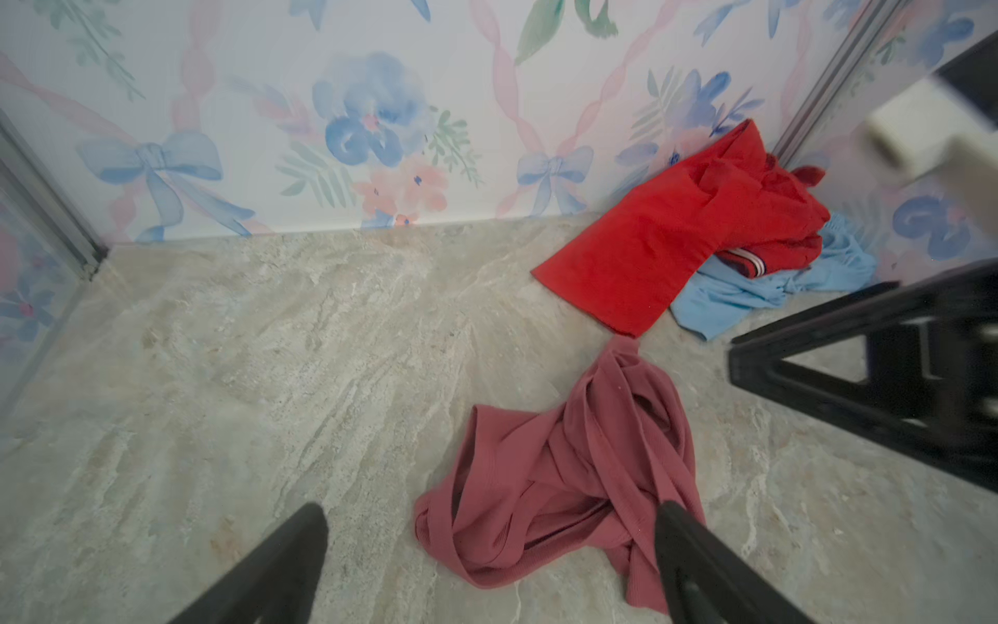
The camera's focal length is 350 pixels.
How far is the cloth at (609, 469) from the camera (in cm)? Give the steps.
Physical span ≈ 20.5 cm
Opposite edges: (460, 449), (694, 481)
Span in the image = √((694 − 460)² + (481 − 449)²) = 236 px
Distance from the camera = focal length × physical span / span in the image = 350 × 20.5 / 236 = 30.4 cm
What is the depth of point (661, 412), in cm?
31.0
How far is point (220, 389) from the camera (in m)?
0.359
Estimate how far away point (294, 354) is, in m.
0.395
